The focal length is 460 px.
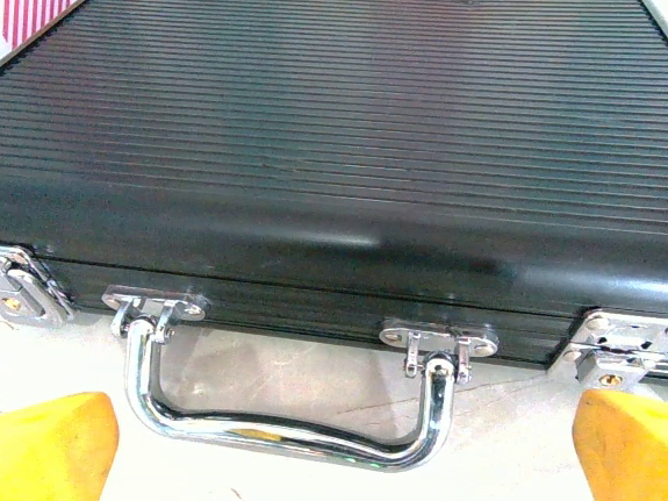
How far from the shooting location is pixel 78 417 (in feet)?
0.275

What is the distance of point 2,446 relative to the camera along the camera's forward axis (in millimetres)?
72

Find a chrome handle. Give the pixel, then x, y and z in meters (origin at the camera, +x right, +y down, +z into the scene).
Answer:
(287, 430), at (-0.015, 0.057, 0.145)

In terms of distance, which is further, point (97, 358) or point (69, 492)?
point (97, 358)

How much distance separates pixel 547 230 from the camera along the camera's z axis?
11.9 cm

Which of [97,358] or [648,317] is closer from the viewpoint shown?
[648,317]

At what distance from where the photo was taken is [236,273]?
13.2cm

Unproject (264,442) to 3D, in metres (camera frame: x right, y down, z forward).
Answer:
(-0.022, 0.062, 0.147)

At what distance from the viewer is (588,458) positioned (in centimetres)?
9.0

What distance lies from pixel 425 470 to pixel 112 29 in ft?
0.746

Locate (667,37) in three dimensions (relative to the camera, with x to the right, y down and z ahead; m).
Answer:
(0.145, -0.092, 0.193)

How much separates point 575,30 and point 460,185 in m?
0.126

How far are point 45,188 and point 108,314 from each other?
55mm

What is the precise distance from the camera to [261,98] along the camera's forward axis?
16.6 centimetres

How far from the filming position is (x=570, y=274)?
0.384 feet

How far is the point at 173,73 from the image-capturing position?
0.180 m

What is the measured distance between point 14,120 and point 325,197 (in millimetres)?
121
